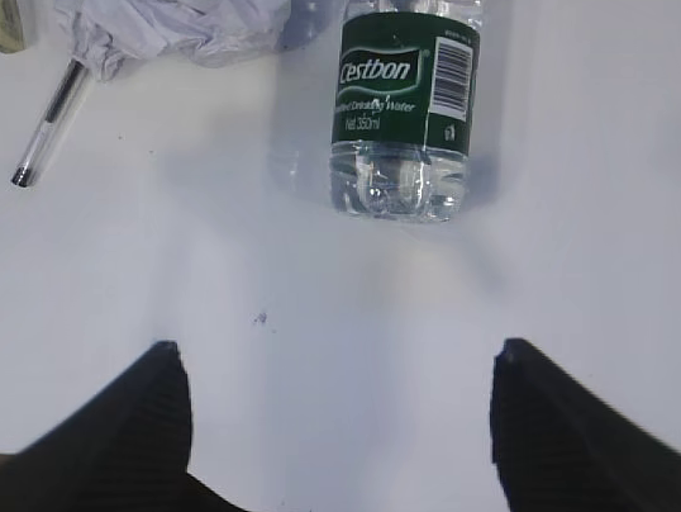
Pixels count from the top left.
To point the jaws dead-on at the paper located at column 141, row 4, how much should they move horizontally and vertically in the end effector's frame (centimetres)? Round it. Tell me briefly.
8 cm to the left and 5 cm up.
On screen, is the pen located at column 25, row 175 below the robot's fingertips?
No.
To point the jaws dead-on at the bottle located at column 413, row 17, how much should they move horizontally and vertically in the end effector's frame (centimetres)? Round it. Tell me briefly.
3 cm to the right and 5 cm up.
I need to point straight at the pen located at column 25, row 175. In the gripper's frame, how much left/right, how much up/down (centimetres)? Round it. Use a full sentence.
Move the gripper 16 cm to the left and 4 cm down.
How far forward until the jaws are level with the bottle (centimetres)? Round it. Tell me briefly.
It's 17 cm.
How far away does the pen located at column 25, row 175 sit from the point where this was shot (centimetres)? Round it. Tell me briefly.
Around 33 cm.
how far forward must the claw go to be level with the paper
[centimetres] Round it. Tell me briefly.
Around 20 cm forward.
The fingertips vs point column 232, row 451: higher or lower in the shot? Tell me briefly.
In the shot, the fingertips appear higher than point column 232, row 451.
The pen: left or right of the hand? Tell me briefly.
From what I can see, left.
